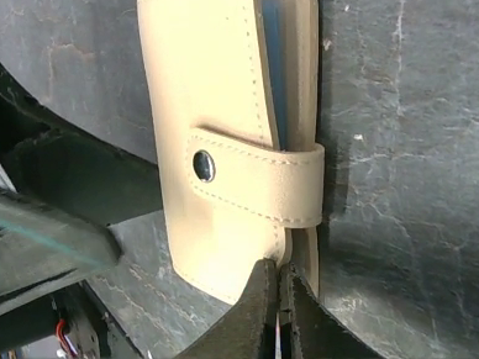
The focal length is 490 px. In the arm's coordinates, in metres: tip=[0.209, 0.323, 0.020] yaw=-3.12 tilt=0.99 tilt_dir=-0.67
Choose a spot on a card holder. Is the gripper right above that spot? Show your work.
Card holder: pixel (242, 198)
Spot straight below the gripper: (307, 261)
Offset right in the image: about -0.005 m
Offset up in the image: about 0.024 m
Image right, in the arm's axes = (cos(yaw), sin(yaw)) = (cos(-3.12), sin(-3.12)) = (-1.000, -0.022)
Image up, in the arm's axes = (-sin(yaw), cos(yaw)) = (0.022, -1.000)
Move = offset right * image right + offset up * image up = -0.005 * (-1.000, -0.022) + 0.024 * (0.022, -1.000) = (0.006, -0.024) m
New position = tip + move = (0.209, 0.323) + (0.006, -0.024) = (0.215, 0.299) m
Distance to move = sqrt(0.006^2 + (-0.024)^2) = 0.025 m
Lined up (within 0.02 m)? 0.025 >= 0.02, so no
